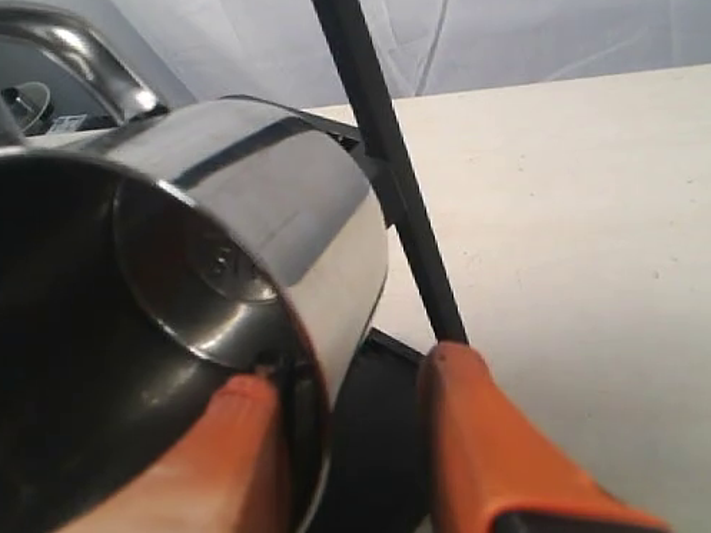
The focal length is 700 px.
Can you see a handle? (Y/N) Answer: Y
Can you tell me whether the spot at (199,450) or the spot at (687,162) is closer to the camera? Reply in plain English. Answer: Of the spot at (199,450) and the spot at (687,162), the shallower in depth is the spot at (199,450).
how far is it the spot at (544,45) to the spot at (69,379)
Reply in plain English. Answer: Measured in 3D, the distance from the spot at (544,45) to the spot at (69,379) is 54.7 cm.
